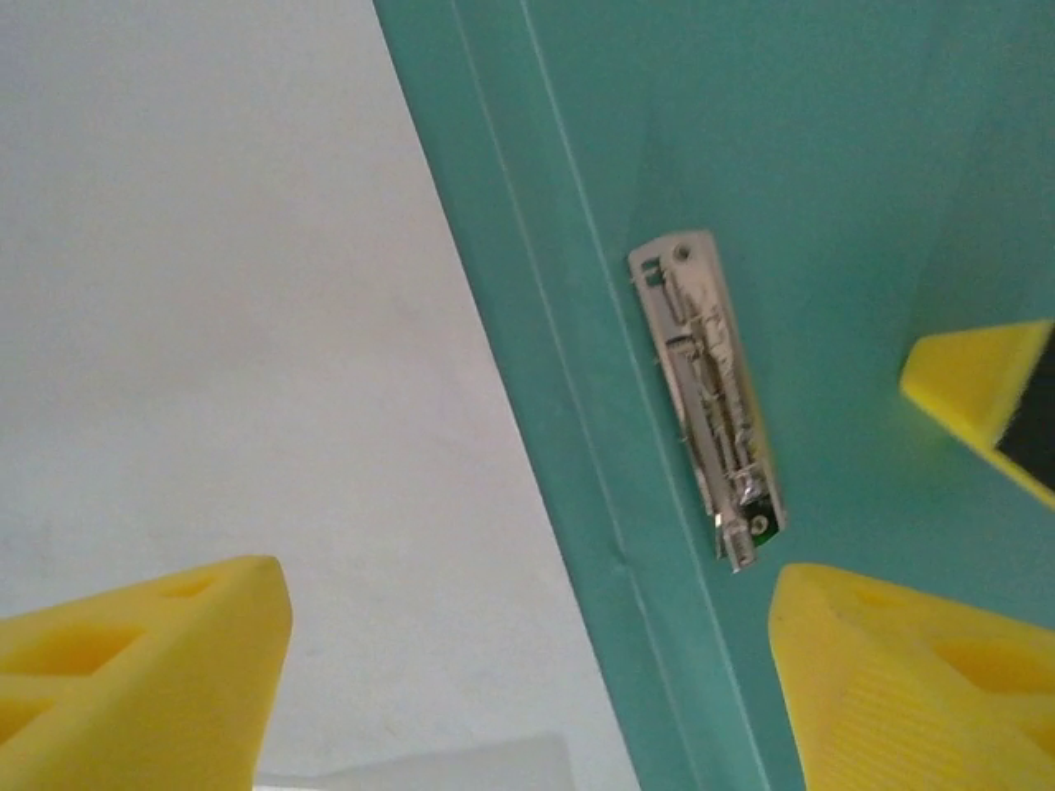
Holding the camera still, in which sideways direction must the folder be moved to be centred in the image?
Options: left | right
left
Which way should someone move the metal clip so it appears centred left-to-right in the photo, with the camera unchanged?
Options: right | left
left
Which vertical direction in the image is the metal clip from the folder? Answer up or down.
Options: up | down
down
